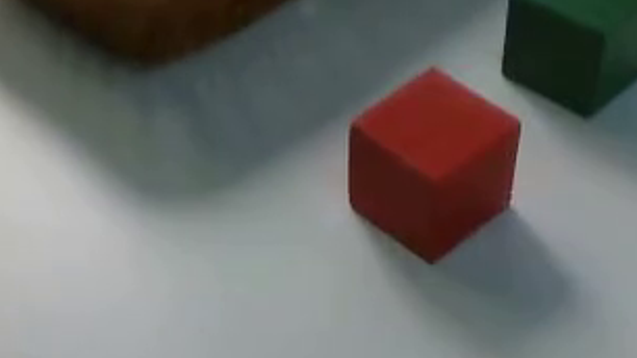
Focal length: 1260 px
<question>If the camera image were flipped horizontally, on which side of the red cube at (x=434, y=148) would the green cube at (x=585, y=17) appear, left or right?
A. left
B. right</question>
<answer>A</answer>
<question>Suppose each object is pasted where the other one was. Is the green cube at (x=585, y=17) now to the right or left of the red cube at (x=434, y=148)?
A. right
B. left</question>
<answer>B</answer>
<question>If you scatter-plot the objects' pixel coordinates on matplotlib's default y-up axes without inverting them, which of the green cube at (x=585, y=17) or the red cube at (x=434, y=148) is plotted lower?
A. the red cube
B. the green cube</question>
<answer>B</answer>
